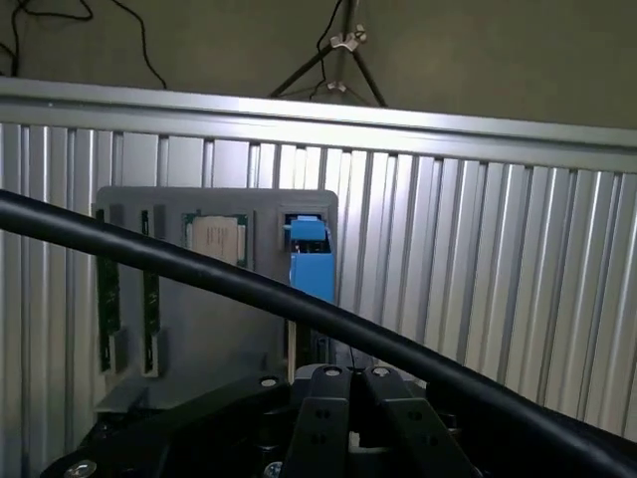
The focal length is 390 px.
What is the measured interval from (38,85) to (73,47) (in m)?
1.04

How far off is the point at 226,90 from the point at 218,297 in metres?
0.97

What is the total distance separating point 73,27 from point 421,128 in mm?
1257

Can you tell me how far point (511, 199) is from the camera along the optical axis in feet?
1.13

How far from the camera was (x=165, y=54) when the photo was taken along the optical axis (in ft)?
3.77

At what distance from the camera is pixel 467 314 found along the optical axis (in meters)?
0.36

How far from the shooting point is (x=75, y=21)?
1138 millimetres

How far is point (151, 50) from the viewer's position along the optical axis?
1.15 m

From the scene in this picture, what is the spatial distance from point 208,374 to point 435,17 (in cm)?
124.9

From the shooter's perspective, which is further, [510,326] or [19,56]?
[19,56]

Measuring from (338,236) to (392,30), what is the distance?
1.07 m

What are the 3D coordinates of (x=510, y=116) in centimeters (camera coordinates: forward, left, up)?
(120.2, -59.4, 39.4)

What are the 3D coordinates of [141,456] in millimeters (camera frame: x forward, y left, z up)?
(75, 34, -41)

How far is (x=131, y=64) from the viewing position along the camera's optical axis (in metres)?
1.15

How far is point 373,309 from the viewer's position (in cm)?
35.3

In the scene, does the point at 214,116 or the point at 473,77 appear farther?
the point at 473,77

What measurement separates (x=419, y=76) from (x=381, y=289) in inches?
40.68

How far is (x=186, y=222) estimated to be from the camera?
325 millimetres

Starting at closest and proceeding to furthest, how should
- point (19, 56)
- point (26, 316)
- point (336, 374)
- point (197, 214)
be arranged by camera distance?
1. point (336, 374)
2. point (197, 214)
3. point (26, 316)
4. point (19, 56)

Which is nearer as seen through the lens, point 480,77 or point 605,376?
point 605,376

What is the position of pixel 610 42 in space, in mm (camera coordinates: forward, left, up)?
(1196, -902, 620)

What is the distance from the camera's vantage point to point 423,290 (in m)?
0.35

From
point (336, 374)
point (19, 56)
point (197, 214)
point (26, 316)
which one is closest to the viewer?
point (336, 374)
